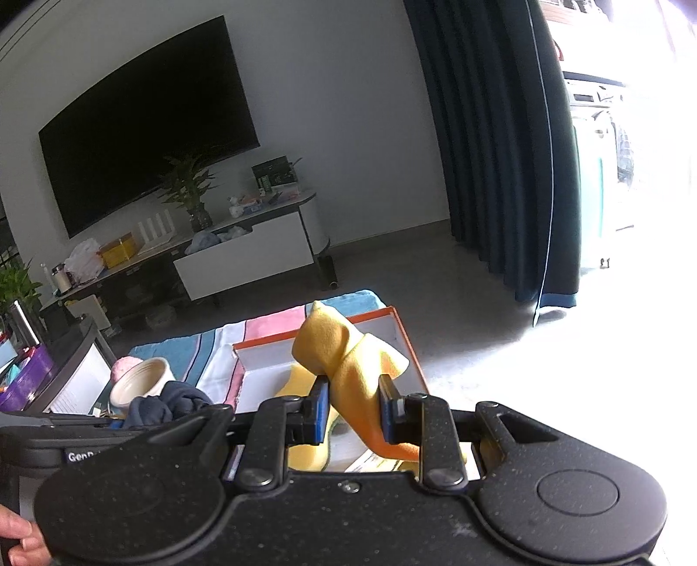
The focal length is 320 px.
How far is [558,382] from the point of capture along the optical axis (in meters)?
0.718

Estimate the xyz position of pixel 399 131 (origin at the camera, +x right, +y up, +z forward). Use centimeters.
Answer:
(24.2, 88.0, 146.6)

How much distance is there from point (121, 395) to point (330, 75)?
1592 mm

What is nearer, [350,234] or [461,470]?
[461,470]

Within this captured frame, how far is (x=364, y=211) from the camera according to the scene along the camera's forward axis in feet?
5.522

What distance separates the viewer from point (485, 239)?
1.247 m

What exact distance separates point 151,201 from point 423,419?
6.126 ft

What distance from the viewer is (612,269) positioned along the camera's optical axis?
1.029 meters

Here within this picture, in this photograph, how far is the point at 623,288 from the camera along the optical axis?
0.917 meters

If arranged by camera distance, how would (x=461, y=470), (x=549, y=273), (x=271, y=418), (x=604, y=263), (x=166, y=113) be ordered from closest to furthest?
1. (x=461, y=470)
2. (x=271, y=418)
3. (x=549, y=273)
4. (x=604, y=263)
5. (x=166, y=113)

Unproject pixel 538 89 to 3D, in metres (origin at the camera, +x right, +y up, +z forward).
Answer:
(0.474, 0.548, 0.581)

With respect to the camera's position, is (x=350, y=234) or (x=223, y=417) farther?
(x=350, y=234)

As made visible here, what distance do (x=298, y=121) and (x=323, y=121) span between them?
0.127 metres

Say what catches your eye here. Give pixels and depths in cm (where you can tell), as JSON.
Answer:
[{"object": "box", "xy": [405, 344]}, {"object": "yellow-orange cloth", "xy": [349, 357], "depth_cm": 13.0}]

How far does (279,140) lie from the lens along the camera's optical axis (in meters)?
1.441

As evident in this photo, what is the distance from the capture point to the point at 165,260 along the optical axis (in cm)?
137.1

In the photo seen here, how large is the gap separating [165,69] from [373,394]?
185.1cm

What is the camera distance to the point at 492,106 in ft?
2.699
